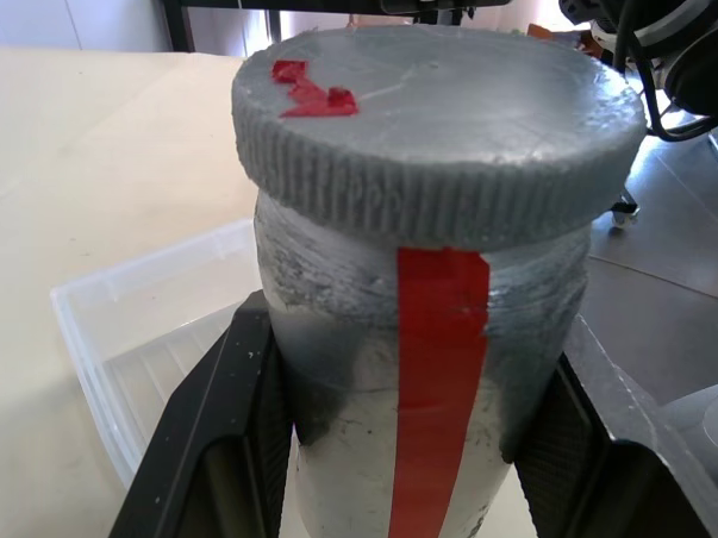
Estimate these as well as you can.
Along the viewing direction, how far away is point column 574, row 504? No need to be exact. 6 cm.
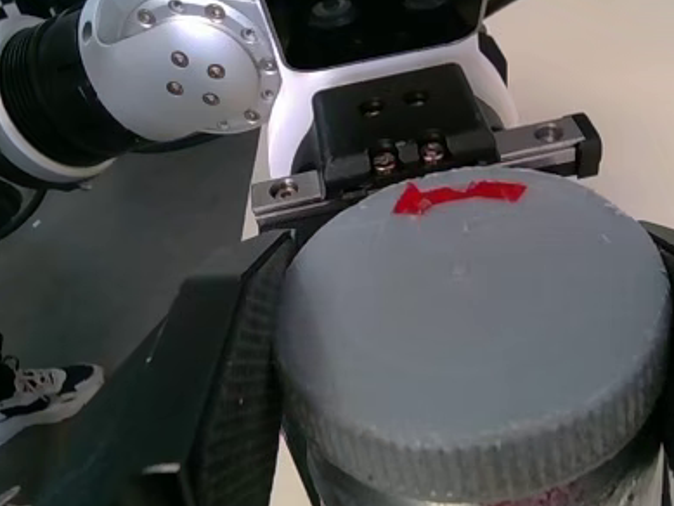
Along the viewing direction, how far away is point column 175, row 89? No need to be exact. 23 cm.
